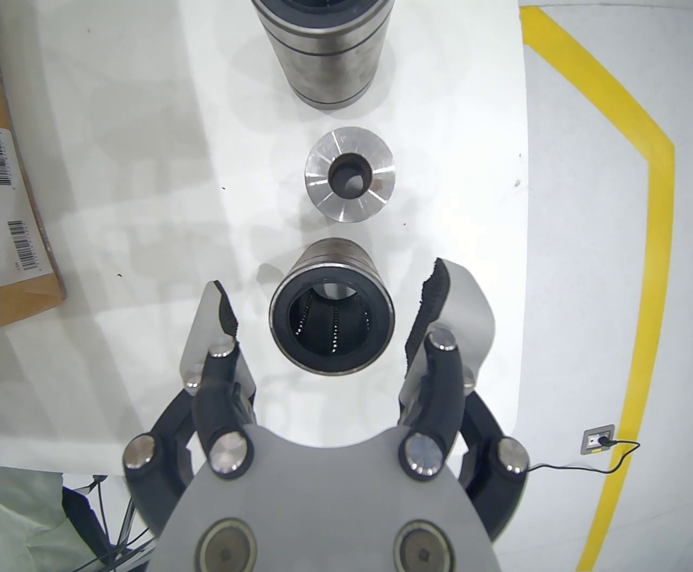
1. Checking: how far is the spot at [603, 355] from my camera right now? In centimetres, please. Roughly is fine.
about 78 centimetres
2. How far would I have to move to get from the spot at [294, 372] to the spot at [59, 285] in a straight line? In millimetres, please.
about 183 millimetres
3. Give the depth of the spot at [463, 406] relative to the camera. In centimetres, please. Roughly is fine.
about 7 centimetres
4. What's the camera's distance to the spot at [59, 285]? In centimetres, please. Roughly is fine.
about 18 centimetres
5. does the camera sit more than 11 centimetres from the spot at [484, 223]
yes
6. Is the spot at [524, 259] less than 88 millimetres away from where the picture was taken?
no
